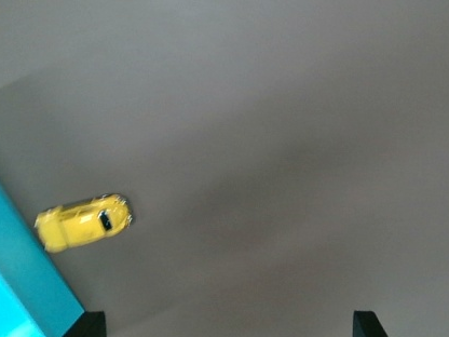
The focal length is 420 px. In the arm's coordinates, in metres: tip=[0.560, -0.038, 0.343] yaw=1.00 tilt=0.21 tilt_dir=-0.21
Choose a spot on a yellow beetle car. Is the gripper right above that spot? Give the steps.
Yellow beetle car: pixel (82, 223)
Going straight down, the gripper lands at: (225, 134)
Offset right in the image ≈ -0.167 m
Offset up in the image ≈ -0.090 m
Image right, in the arm's axes = (cos(yaw), sin(yaw)) = (cos(1.00), sin(1.00)) = (0.540, 0.841)
Image up, in the arm's axes = (-sin(yaw), cos(yaw)) = (-0.841, 0.540)
Move = offset right × image right + offset up × image up = -0.167 × (0.540, 0.841) + (-0.090) × (-0.841, 0.540) = (-0.014, -0.189) m
Goal = tip + move = (0.560, -0.038) + (-0.014, -0.189) = (0.546, -0.227) m
Distance to move = √((-0.014)² + (-0.189)²) = 0.190 m
Lined up (within 0.02 m)? 0.190 ≥ 0.02, so no
